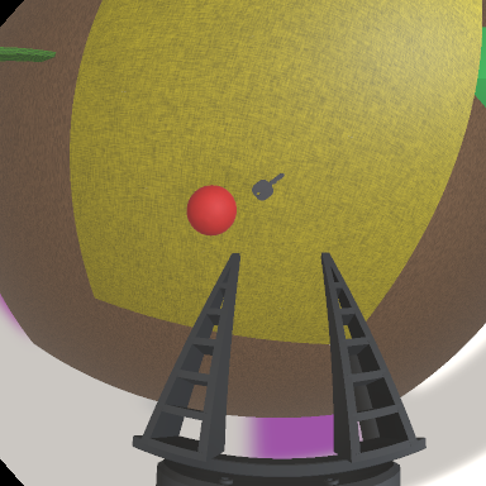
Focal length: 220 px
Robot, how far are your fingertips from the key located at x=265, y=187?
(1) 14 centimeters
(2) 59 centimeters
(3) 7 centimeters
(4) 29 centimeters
(1) 14 centimeters
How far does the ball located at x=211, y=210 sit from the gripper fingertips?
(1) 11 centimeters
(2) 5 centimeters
(1) 11 centimeters
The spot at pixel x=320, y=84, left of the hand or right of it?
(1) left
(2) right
(2) right
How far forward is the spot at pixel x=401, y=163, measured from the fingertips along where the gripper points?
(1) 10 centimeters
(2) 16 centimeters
(2) 16 centimeters
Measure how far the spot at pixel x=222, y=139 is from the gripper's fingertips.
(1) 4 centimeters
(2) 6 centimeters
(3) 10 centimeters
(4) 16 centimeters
(4) 16 centimeters
